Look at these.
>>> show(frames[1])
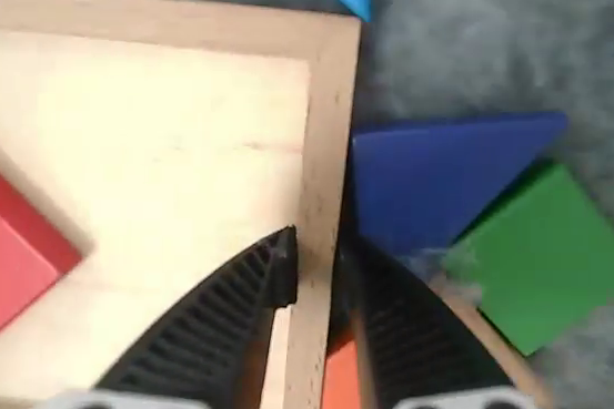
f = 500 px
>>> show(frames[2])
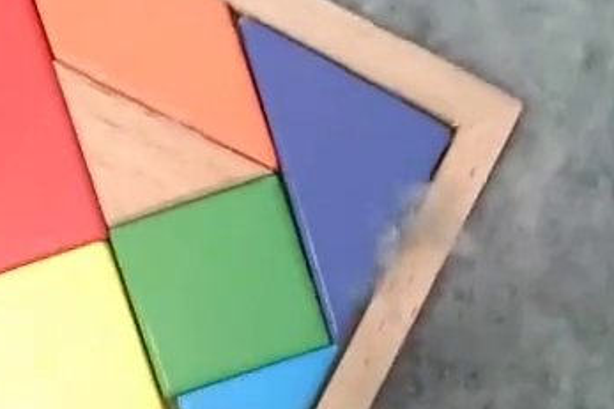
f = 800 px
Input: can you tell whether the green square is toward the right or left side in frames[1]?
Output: right
